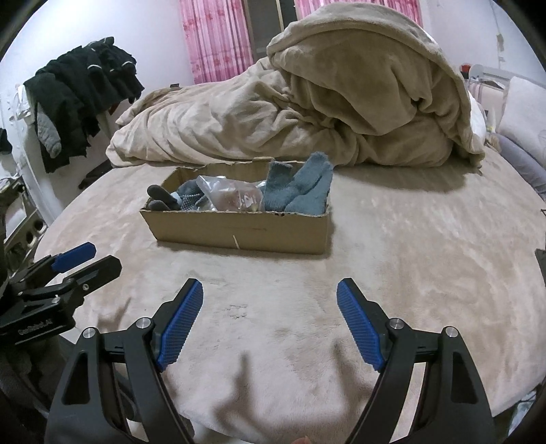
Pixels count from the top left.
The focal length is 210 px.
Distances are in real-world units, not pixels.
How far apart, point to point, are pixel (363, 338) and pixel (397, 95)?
36.5 cm
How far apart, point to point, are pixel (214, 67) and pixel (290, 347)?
314.7 cm
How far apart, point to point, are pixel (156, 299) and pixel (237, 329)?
11.7 cm
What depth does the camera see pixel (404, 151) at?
38.2 cm
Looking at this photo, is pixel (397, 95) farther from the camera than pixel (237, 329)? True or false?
True
